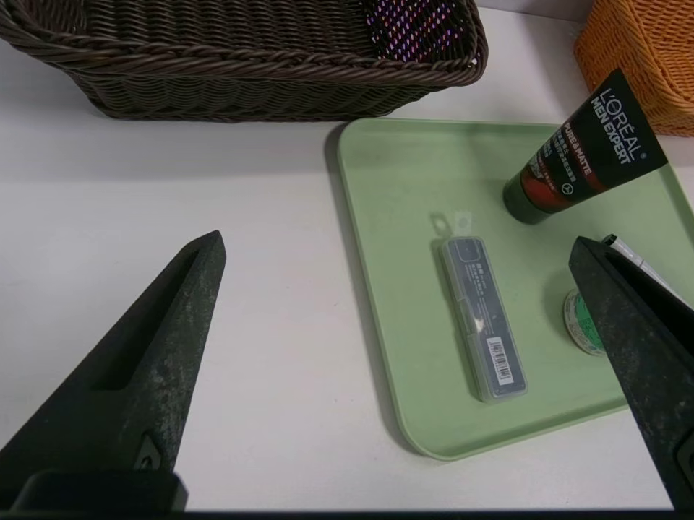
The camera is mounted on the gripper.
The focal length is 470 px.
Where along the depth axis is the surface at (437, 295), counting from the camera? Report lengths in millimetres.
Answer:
roughly 355 millimetres
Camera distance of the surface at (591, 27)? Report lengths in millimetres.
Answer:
roughly 499 millimetres
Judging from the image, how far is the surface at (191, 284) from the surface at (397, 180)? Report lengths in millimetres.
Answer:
roughly 302 millimetres
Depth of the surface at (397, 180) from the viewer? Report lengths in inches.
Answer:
roughly 15.1 inches
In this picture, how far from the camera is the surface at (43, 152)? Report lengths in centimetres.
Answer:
roughly 30.8 centimetres
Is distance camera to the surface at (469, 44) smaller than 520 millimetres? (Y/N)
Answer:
Y
